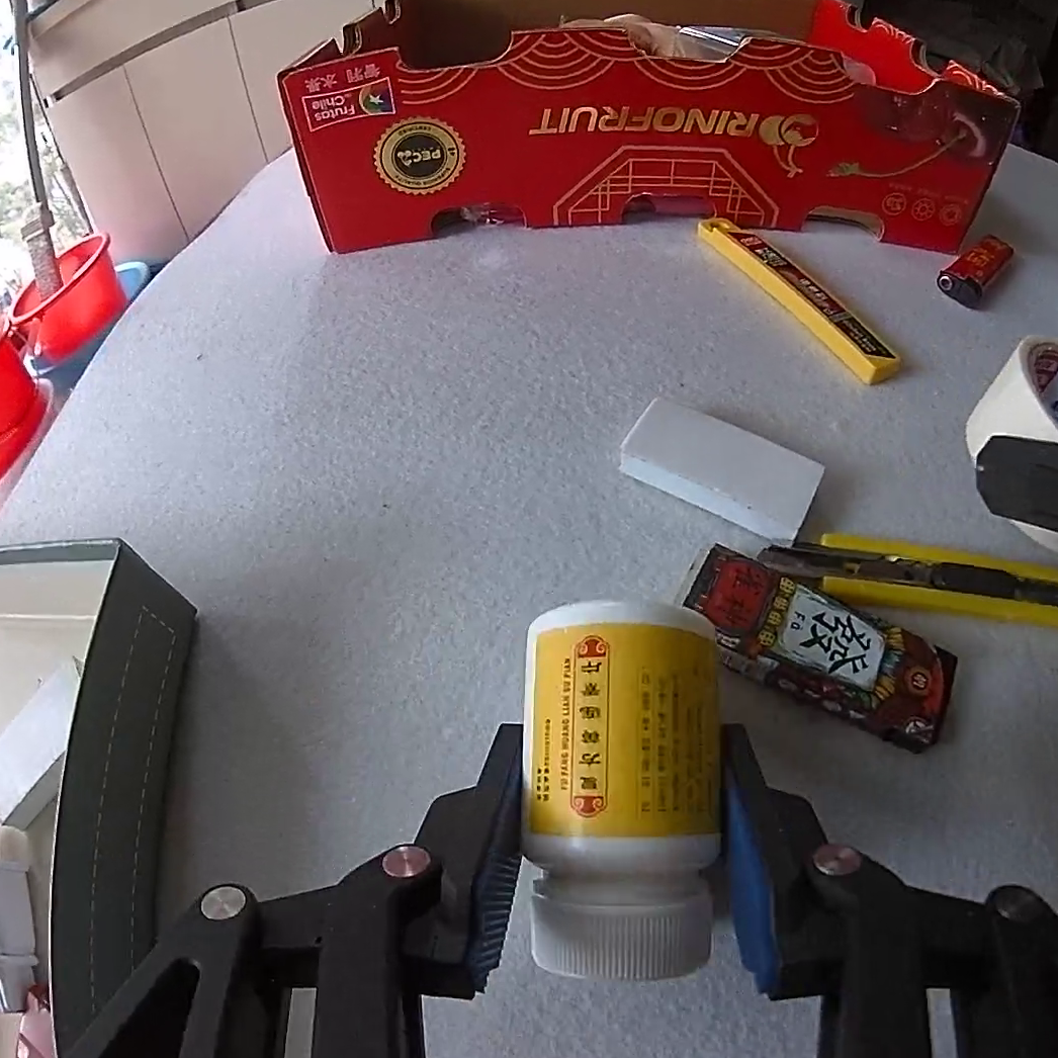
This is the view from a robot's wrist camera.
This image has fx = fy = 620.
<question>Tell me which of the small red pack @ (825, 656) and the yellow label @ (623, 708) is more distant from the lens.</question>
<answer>The small red pack lies farther out.</answer>
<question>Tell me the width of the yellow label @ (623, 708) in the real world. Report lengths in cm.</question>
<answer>Around 3.1cm across.</answer>
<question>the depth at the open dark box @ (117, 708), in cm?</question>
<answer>Its depth is about 10.1cm.</answer>
